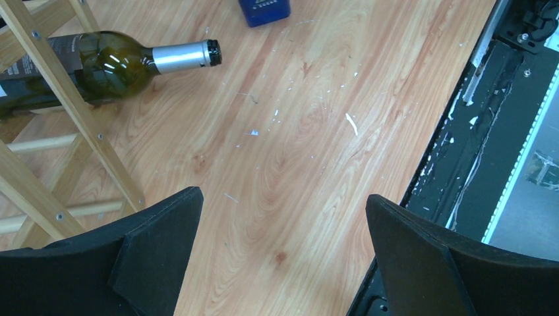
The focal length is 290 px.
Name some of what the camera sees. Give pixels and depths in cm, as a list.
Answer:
- green wine bottle (99, 62): 28.4 cm
- wine rack (75, 99): 26.7 cm

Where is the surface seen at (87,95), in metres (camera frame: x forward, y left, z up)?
(0.294, 0.206, 0.069)

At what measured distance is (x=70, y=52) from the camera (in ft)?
0.892

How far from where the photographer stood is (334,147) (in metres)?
0.396

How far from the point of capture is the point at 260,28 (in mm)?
401

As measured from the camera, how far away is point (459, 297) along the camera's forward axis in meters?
0.068

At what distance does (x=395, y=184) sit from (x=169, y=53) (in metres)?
0.328

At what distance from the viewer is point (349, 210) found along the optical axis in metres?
0.392

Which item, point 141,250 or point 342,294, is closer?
point 141,250

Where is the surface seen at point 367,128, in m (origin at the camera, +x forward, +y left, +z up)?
(0.400, -0.116, 0.045)

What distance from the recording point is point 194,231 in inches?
5.51

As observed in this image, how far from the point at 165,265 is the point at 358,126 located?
13.36 inches

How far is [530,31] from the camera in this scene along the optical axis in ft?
1.338

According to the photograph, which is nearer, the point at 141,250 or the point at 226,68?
the point at 141,250

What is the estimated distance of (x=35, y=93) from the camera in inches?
11.08

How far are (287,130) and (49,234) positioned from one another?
0.276 metres

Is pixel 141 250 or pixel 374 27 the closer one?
pixel 141 250

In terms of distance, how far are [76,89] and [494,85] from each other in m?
0.526
